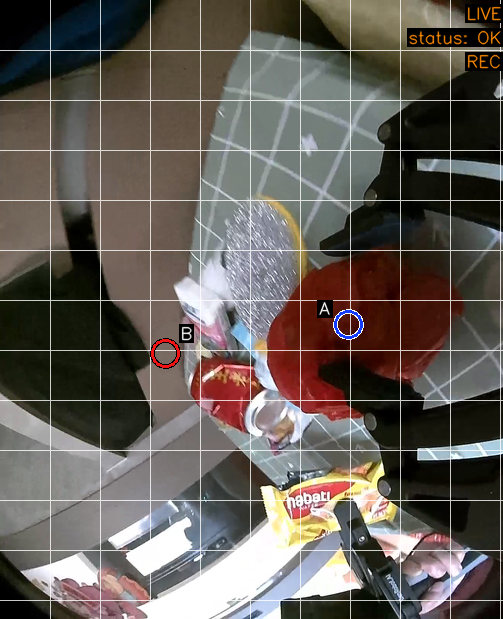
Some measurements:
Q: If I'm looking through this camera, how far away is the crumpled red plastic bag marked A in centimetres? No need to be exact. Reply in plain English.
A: Maybe 10 cm.
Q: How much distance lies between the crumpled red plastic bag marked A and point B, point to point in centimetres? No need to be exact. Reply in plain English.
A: It comes to 38 cm.
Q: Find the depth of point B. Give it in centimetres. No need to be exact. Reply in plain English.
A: The depth is 41 cm.
